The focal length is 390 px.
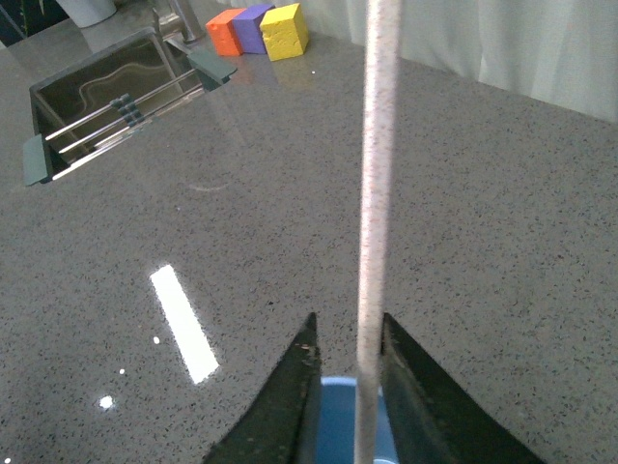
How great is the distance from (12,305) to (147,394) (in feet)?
0.771

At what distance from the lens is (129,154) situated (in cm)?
58.1

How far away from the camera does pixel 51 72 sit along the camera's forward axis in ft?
3.374

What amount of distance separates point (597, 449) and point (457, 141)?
0.284 m

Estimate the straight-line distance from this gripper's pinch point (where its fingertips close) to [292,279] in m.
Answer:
0.230

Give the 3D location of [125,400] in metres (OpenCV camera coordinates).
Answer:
(-0.142, 0.126, 0.293)

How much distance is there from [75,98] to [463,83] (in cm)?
94.7

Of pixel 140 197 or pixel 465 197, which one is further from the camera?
pixel 140 197

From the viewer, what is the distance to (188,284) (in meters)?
0.359

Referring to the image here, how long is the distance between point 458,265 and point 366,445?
0.221m

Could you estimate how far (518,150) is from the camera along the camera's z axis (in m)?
0.359

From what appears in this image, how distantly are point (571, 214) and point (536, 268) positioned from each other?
0.201 ft

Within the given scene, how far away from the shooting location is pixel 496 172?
0.347 meters

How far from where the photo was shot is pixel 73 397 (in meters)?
0.308

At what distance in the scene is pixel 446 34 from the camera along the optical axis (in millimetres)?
455

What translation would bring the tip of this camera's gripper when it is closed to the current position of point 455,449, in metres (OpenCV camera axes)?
(0.016, 0.012, -0.038)

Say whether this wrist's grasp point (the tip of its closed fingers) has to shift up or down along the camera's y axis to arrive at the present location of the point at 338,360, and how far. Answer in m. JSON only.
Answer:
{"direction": "down", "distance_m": 0.064}

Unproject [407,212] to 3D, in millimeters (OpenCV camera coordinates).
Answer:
(88, -22, 345)

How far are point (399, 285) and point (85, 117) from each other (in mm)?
740

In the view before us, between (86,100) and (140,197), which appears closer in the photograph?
(140,197)

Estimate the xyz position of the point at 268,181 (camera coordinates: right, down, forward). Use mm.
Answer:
(-46, -62, 434)

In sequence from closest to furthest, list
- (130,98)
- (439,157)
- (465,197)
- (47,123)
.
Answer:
(465,197), (439,157), (130,98), (47,123)

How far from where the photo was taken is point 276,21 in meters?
0.603

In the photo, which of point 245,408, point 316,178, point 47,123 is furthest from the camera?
point 47,123

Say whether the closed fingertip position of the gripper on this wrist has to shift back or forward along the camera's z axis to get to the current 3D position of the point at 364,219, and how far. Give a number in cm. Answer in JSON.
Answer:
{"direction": "back", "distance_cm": 2.2}

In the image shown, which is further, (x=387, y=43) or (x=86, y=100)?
(x=86, y=100)

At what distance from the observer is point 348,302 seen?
0.980ft
